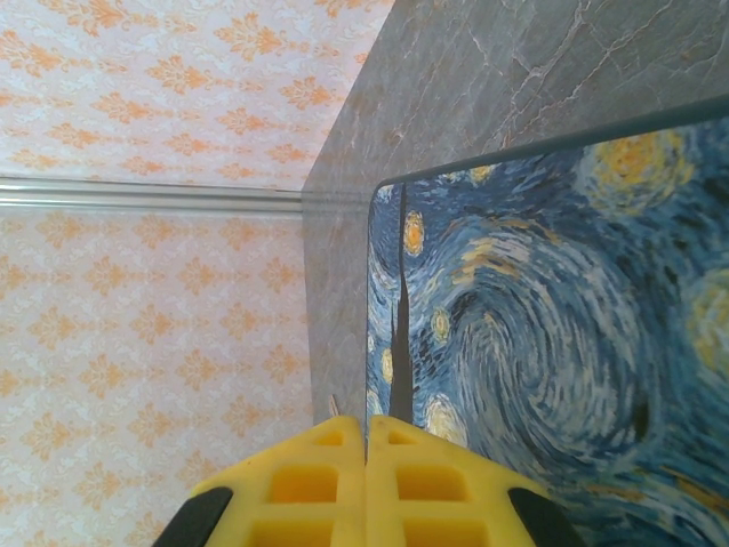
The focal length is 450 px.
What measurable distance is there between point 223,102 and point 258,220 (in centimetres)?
27.7

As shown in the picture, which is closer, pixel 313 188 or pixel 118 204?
pixel 313 188

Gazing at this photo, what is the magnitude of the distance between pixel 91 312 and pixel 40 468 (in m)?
0.21

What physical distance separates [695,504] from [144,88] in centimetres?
51.2

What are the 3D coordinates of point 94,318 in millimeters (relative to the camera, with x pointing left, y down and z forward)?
(383, 63, 633)

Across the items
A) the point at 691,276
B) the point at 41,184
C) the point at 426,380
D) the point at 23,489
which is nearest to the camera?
the point at 691,276

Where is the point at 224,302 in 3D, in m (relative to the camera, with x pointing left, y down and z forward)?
(0.216, 0.044, 0.693)

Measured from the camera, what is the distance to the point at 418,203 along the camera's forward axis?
137 millimetres

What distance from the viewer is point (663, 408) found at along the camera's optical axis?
0.07m

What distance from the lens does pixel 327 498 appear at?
7.3cm

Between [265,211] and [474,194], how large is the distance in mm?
647

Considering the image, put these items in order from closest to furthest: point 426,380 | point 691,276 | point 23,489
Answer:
point 691,276
point 426,380
point 23,489

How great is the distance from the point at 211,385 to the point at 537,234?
0.65 metres

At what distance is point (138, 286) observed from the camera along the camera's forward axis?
660mm

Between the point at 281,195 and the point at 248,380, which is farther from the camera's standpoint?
the point at 281,195

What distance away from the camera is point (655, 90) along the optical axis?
0.14m

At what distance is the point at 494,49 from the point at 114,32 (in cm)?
32.3

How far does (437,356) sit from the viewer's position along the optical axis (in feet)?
0.42

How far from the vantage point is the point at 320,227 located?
22.43 inches

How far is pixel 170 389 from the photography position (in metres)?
0.65

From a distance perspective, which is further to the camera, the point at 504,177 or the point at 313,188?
the point at 313,188

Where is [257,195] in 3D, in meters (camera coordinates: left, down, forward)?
(0.170, -0.124, 0.713)

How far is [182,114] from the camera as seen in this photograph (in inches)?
19.40
